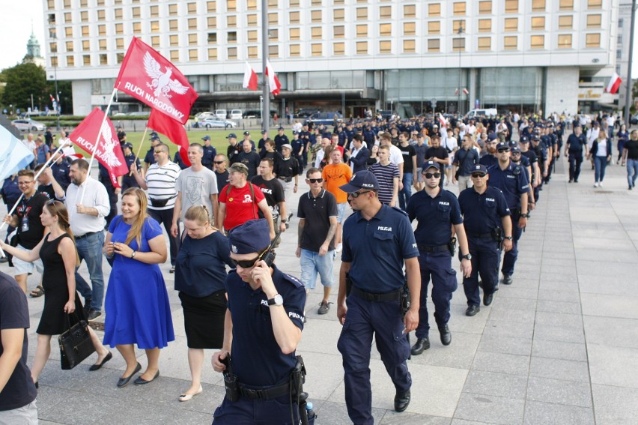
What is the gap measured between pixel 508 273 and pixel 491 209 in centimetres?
180

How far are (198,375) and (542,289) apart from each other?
527cm

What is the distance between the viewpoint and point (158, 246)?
18.3 feet

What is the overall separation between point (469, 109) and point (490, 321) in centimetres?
7362

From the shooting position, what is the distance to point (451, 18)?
245ft

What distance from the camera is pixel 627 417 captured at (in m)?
4.88

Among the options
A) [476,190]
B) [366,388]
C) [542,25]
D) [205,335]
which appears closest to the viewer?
[366,388]

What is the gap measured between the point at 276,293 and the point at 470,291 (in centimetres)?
484

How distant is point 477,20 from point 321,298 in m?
72.5

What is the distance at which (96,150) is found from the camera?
27.9 feet

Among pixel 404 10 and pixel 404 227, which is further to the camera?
pixel 404 10

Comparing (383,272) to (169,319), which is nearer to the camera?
(383,272)

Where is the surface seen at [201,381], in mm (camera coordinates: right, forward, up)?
(-1086, 5699, -1568)

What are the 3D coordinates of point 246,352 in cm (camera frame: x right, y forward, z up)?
(-41, 345, -79)

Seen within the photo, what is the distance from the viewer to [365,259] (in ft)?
15.8

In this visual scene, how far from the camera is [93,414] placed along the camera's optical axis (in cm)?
509

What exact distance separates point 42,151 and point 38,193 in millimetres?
14997

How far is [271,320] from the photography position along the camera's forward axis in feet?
10.8

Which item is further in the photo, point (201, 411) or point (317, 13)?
point (317, 13)

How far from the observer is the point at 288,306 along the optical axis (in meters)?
3.37

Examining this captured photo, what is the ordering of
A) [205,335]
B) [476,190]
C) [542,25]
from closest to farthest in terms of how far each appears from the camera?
[205,335], [476,190], [542,25]

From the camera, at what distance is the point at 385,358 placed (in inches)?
191

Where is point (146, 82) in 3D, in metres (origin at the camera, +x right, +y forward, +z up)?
(-2.54, 9.06, 1.91)
